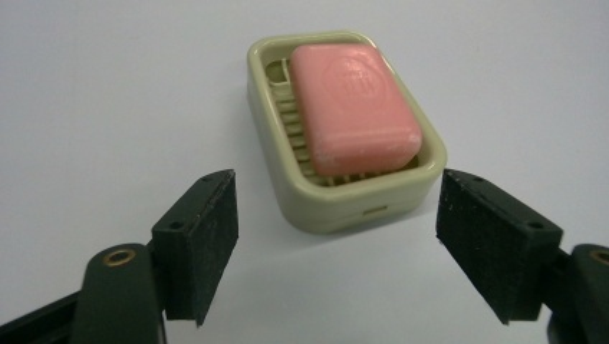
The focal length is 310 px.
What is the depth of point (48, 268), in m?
0.14
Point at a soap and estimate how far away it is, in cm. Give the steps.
Location: (352, 108)
Edges: (302, 119), (402, 94)
Apparent span = √((402 - 302)² + (119 - 94)²) = 103 px
True span ≈ 5.2 cm
Depth = focal length × true span / apparent span = 310 × 5.2 / 103 = 15.7 cm
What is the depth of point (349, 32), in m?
0.20
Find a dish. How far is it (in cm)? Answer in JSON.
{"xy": [338, 197], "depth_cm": 13.8}
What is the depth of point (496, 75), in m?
0.25
